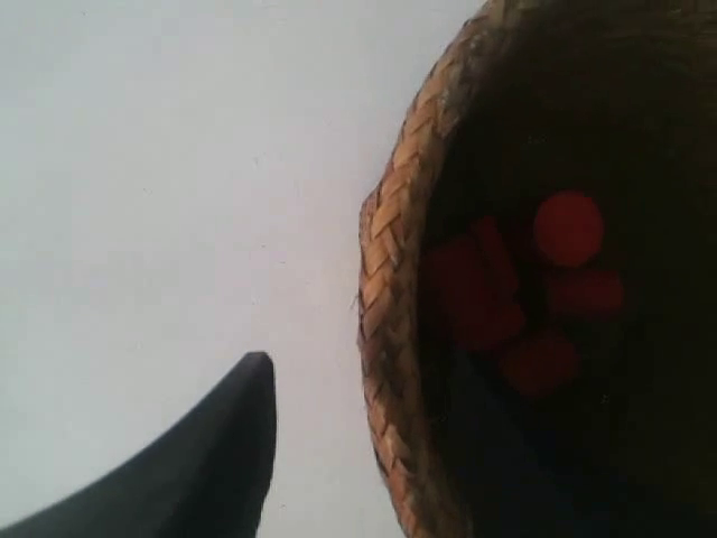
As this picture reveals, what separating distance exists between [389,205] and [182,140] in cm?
24.9

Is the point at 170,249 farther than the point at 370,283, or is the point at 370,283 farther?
the point at 170,249

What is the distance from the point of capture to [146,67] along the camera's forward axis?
35.4 cm

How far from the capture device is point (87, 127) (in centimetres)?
34.4

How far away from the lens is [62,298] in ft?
1.091

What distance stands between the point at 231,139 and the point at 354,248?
10.8 centimetres

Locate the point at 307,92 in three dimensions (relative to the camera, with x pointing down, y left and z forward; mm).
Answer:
(-103, 33, 373)

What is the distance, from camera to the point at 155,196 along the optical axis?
347 millimetres

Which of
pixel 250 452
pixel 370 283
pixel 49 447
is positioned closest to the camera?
pixel 250 452

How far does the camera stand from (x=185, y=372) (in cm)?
34.2

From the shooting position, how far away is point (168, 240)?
1.137ft

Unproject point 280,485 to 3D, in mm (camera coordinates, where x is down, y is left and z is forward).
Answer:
(151, 48, 348)

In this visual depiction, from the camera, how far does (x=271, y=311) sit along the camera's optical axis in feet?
1.166

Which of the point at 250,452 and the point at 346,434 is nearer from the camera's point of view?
the point at 250,452

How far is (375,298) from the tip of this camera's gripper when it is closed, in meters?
0.029

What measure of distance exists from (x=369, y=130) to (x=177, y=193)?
133 millimetres

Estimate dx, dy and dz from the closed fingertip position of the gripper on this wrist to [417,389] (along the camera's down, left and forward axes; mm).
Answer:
(6, -14, 25)

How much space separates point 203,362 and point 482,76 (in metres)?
0.262

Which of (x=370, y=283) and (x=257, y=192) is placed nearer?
(x=370, y=283)

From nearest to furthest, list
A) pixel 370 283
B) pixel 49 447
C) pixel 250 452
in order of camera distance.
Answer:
pixel 250 452, pixel 370 283, pixel 49 447

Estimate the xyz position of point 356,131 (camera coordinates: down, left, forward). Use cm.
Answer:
(-7.7, 0.0, 37.7)

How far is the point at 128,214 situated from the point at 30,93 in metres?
0.093

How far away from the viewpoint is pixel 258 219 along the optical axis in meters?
0.359

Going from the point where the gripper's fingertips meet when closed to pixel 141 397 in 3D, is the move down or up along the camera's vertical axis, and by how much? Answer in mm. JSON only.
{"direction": "down", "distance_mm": 61}

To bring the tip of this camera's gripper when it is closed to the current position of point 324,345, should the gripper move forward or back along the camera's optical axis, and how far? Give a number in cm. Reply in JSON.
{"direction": "forward", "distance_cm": 24.1}

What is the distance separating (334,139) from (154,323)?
165 millimetres

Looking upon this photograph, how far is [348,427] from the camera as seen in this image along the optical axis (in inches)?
14.15
